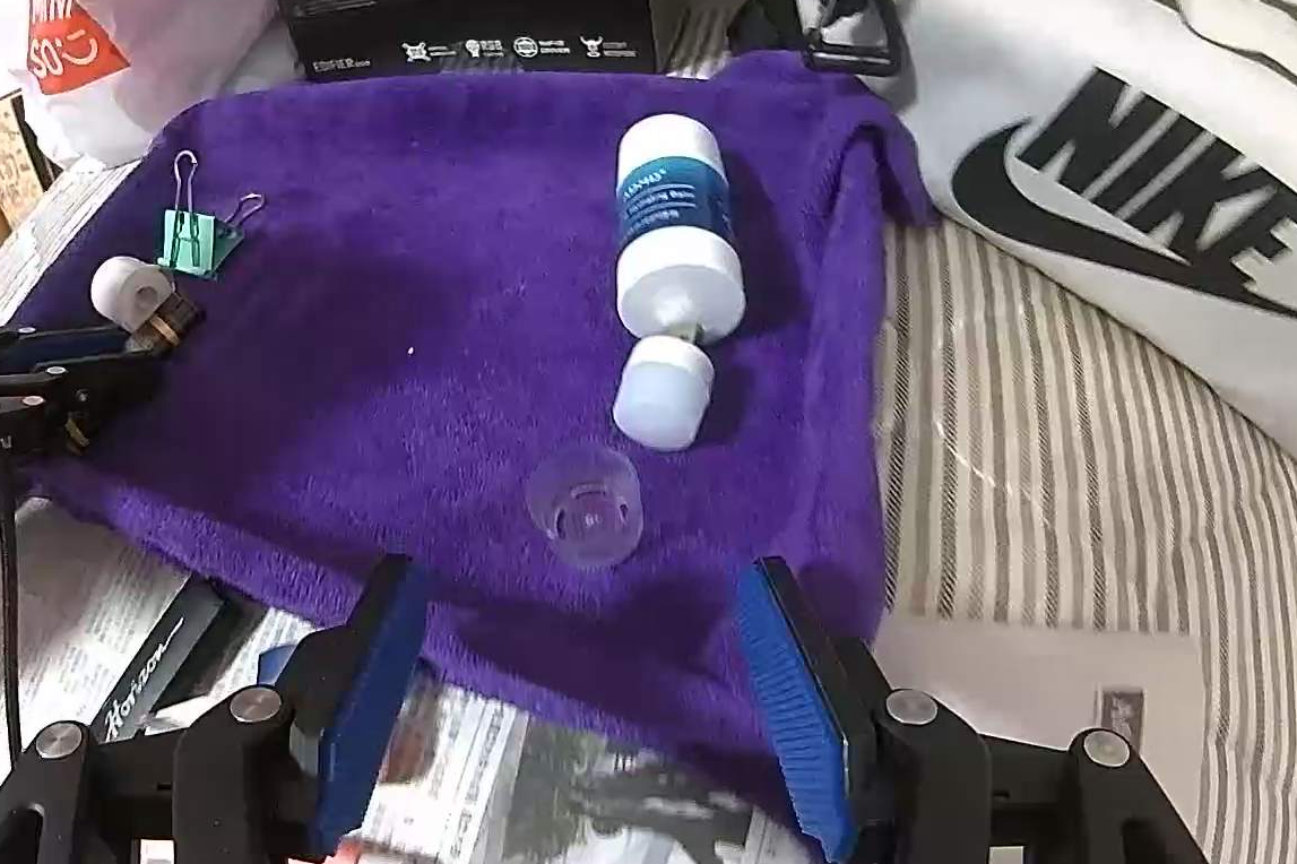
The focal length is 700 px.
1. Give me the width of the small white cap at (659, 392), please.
~2.3 centimetres
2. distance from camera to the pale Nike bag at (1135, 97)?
~13.0 centimetres
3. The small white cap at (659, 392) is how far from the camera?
~17.4 centimetres
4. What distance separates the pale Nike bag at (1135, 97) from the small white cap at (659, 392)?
~15.7 centimetres
